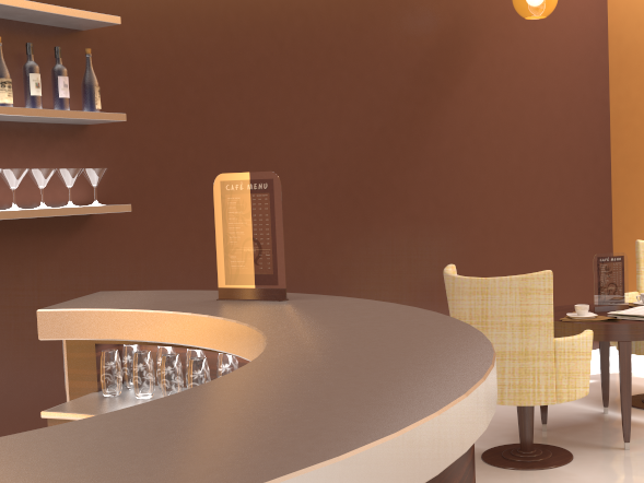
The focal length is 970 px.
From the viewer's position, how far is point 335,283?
19.7 feet

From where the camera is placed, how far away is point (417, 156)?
6432 millimetres

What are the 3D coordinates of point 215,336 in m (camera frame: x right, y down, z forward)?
(-0.30, 0.27, 2.80)

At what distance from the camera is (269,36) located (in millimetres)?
5642

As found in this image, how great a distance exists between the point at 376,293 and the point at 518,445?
1474mm

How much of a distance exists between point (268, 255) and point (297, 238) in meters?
2.68

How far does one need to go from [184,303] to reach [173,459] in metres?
1.86

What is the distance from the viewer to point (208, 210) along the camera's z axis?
5.34m

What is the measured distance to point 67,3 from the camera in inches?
182

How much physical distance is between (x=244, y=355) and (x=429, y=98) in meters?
4.15

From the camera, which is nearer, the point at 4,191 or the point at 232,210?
the point at 232,210

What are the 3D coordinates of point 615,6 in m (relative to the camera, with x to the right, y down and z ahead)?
(2.25, -1.81, 7.34)

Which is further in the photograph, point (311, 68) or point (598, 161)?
point (598, 161)

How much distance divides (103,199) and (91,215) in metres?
0.11

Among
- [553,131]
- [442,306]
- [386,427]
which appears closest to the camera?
[386,427]

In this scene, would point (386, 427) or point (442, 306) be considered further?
point (442, 306)

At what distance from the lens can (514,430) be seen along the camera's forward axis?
5.57 meters

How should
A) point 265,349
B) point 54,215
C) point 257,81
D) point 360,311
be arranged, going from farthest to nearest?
1. point 257,81
2. point 54,215
3. point 360,311
4. point 265,349

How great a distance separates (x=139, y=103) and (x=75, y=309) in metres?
2.05

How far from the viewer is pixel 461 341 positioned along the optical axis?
2165 mm

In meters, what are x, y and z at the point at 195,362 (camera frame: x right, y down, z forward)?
(-0.37, 0.35, 2.86)

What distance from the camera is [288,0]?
5735mm

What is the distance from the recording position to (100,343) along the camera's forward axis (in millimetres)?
3187
